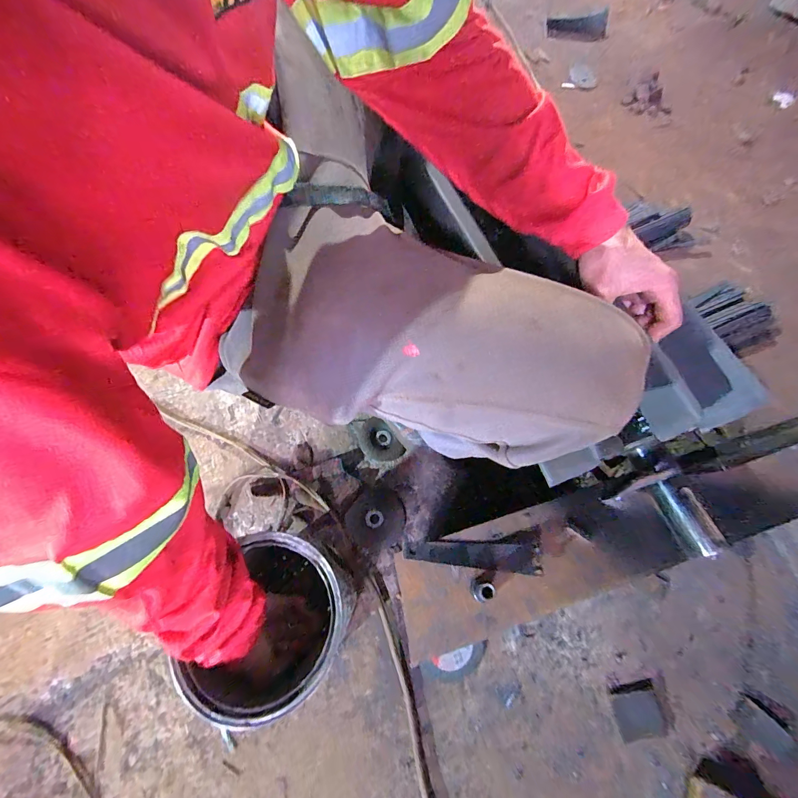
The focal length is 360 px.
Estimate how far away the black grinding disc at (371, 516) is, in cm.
58.4
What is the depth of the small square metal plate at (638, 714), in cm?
47.0
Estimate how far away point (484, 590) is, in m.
0.340
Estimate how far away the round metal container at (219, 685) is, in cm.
43.6
